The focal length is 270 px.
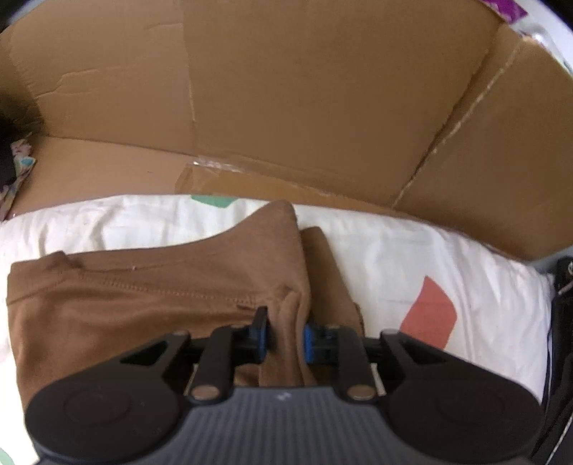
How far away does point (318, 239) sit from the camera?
0.189m

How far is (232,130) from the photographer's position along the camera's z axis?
212 millimetres

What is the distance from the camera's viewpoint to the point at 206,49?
146mm

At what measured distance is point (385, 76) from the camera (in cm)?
13.3

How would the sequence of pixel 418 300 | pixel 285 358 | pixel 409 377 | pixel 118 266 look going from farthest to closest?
pixel 418 300 → pixel 118 266 → pixel 285 358 → pixel 409 377

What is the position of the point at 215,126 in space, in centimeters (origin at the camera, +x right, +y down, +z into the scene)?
(-6.1, -11.3, 21.1)

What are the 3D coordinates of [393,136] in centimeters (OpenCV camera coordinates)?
(8.1, -8.8, 17.2)

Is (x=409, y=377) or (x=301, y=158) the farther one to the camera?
(x=301, y=158)

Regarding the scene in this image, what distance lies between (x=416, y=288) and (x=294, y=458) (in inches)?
6.99

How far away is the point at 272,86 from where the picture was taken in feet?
0.542

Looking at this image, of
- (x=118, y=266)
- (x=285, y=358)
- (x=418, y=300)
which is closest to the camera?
(x=285, y=358)

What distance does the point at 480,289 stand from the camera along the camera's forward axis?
204mm

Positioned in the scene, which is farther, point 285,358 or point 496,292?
point 496,292

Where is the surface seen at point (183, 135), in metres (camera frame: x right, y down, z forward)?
(-0.098, -0.115, 0.226)

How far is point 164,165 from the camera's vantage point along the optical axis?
0.730ft

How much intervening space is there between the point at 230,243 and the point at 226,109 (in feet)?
0.388

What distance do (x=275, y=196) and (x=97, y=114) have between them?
0.216 meters

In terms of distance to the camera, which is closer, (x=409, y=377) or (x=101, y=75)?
(x=409, y=377)

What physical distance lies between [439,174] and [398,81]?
85 millimetres

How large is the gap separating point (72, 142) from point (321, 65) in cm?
29.3

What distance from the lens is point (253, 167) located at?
0.758ft

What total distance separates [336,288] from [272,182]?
11.5cm

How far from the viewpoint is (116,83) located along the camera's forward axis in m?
0.175
